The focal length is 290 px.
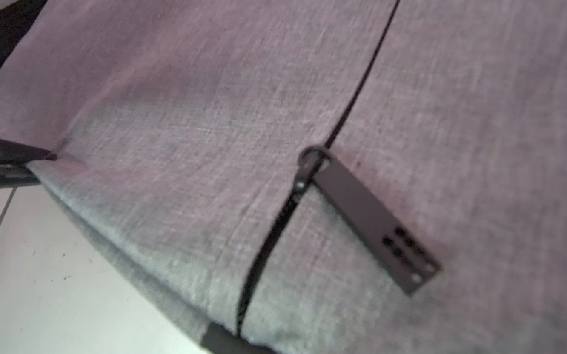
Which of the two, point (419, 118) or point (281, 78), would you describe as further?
point (281, 78)

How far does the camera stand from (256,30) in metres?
0.11

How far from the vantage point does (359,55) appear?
0.300ft

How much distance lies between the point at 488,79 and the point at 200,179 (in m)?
0.09

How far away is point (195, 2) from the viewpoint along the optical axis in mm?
139

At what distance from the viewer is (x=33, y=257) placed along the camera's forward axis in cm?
20.5

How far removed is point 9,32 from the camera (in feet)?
0.77

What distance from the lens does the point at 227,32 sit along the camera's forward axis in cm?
11.8

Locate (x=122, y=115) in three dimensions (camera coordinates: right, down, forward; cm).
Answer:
(-6.5, -2.3, 11.9)

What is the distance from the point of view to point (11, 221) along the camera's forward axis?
226 millimetres

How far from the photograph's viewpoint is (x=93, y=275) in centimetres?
17.7

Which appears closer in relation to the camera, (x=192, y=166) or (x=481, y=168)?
(x=481, y=168)

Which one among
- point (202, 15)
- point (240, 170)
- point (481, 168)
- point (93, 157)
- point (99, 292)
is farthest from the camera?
point (99, 292)

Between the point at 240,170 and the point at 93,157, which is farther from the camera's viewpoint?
the point at 93,157

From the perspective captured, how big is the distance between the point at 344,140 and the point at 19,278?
0.804ft

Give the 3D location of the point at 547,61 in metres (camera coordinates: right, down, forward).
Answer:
(0.069, -0.028, 0.072)

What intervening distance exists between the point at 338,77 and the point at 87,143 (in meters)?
0.10

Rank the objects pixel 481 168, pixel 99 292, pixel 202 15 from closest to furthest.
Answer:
pixel 481 168 → pixel 202 15 → pixel 99 292

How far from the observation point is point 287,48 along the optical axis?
100 mm

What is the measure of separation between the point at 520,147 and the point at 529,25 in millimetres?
36

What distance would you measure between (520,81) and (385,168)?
0.04 meters

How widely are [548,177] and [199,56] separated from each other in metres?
0.12

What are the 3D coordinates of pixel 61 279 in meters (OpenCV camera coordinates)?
(-0.142, 0.061, 0.188)
